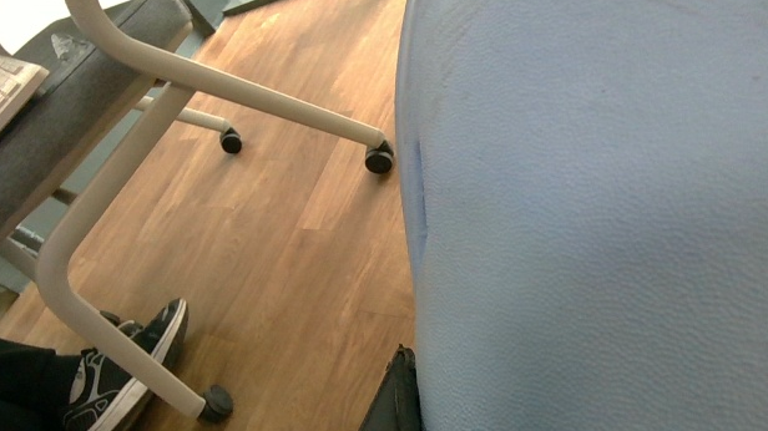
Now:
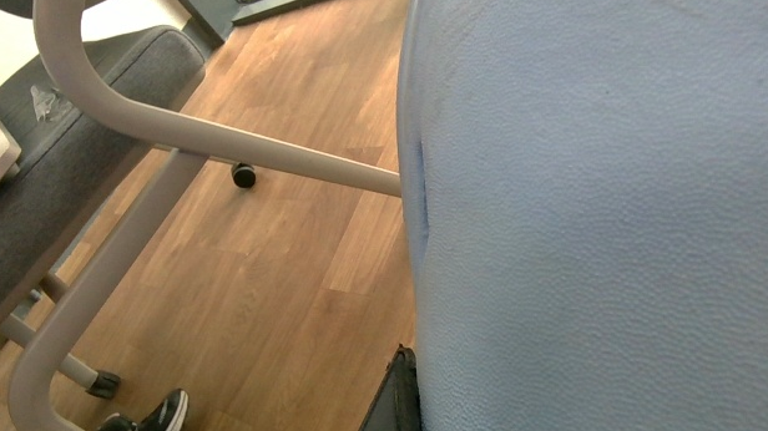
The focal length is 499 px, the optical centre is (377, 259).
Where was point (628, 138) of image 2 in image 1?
moved
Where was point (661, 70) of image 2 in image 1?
moved
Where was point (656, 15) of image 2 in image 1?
moved
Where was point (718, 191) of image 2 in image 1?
moved
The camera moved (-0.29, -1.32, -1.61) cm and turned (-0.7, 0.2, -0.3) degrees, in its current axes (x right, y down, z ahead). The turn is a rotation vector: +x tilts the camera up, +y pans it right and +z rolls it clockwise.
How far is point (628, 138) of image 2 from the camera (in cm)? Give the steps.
In image 1: it moved, so can't triangulate
Estimated depth ≈ 6.0 cm
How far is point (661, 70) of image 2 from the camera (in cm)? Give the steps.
In image 1: it moved, so can't triangulate
Estimated depth ≈ 6.0 cm
